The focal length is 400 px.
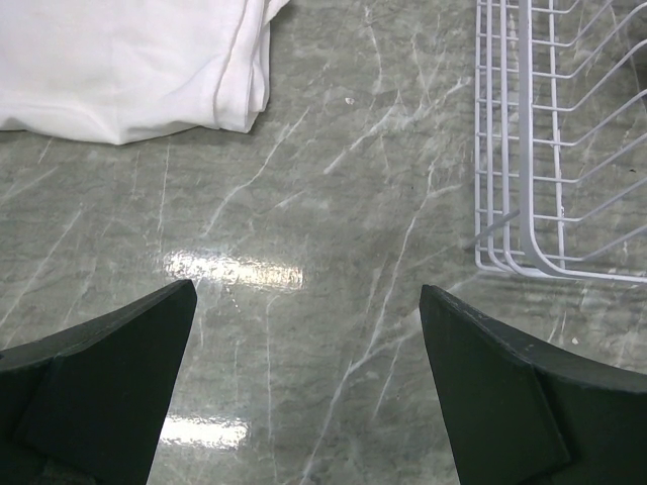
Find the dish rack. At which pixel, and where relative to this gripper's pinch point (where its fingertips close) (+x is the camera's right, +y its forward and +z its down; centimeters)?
[556, 140], offset (20.2, 17.8, -10.5)

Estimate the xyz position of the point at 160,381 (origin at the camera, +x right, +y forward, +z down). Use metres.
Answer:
(-0.049, 0.120, 0.042)

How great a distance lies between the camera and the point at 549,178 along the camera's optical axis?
320 mm

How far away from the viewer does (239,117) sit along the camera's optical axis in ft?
0.930

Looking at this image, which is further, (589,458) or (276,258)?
(276,258)

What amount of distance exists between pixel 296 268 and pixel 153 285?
0.104 metres

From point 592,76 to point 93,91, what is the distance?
41.3 centimetres

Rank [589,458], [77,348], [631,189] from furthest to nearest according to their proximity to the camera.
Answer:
[631,189] → [77,348] → [589,458]

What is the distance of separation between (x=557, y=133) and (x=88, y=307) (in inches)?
15.45

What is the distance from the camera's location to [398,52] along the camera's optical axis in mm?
336

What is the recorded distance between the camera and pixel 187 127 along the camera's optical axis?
0.293 metres

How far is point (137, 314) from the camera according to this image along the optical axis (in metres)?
0.106

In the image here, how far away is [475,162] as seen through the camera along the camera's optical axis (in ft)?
1.052

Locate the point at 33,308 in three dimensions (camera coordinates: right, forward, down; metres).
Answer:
(-0.204, 0.277, 0.045)

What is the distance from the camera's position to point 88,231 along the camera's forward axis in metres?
0.290

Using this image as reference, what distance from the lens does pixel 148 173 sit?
301 mm

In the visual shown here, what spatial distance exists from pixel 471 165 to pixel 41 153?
1.102ft

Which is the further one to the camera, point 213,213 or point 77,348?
point 213,213
